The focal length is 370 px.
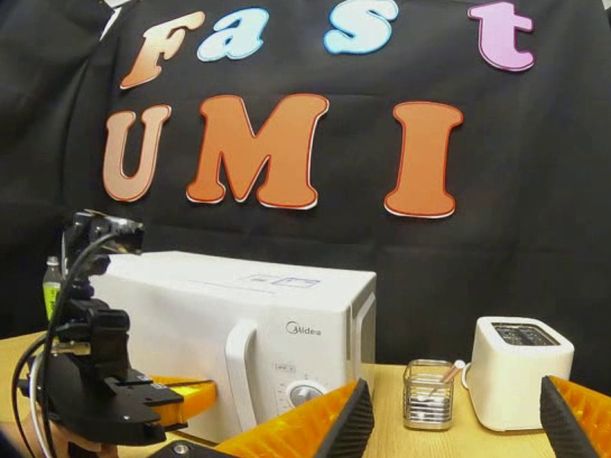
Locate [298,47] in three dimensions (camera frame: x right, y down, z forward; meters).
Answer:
(-0.062, -0.511, 0.809)

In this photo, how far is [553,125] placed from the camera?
0.642 metres

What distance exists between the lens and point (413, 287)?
0.720 meters

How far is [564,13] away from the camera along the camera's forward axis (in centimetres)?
63.9

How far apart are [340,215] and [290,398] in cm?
49.8

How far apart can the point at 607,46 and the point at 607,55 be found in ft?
0.137

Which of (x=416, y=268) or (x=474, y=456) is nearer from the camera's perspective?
(x=474, y=456)

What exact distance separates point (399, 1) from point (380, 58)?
23.2cm

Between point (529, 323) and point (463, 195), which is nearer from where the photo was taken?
point (529, 323)

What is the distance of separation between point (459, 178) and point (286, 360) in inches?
22.56

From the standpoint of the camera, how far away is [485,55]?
0.687 m

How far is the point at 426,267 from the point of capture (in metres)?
0.714

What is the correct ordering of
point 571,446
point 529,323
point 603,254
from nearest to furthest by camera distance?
point 571,446 → point 529,323 → point 603,254

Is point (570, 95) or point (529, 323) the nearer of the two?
point (529, 323)

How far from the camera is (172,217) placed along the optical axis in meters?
0.881

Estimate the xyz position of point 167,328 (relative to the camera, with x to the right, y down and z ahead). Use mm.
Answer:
(-172, 124, 381)

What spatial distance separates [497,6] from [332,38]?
0.459m

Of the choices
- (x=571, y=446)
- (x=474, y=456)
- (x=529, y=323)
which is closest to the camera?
(x=571, y=446)

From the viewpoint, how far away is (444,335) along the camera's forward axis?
2.294ft

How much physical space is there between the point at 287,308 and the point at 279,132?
57.9 cm

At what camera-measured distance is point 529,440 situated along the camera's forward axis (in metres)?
0.333

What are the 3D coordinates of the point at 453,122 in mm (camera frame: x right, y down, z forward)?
(311, -271, 704)

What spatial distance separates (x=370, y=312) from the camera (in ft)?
1.586
